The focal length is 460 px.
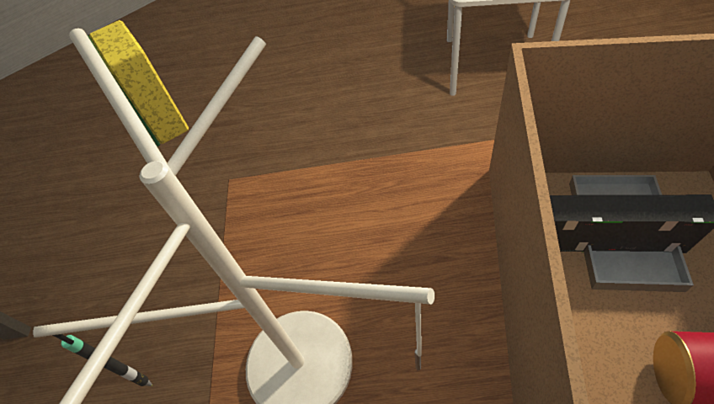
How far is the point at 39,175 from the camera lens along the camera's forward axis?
2.08 metres

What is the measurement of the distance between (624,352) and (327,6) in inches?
96.83

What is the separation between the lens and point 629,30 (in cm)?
216.9

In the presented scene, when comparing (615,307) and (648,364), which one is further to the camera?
(615,307)

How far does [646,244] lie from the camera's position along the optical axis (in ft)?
1.84

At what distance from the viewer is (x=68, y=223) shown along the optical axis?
6.238 ft

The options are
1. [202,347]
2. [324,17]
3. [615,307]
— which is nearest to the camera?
[615,307]

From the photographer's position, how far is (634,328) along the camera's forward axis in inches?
20.81

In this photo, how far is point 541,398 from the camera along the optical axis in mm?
379

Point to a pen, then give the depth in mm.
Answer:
(110,364), 409 mm

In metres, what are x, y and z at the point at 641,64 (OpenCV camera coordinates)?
(0.308, -0.149, 0.504)

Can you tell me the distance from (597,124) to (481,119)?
1418mm

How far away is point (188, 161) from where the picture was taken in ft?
6.64

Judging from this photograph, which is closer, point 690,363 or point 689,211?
point 690,363

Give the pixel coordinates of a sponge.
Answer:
(139,82)

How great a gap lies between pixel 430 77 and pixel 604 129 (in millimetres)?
1636

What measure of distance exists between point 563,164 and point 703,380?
0.31m

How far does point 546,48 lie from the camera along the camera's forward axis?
0.50 m

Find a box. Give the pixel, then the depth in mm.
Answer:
(631, 221), 518 mm

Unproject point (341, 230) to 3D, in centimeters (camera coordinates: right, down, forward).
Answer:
(-2.2, 4.0, 65.5)
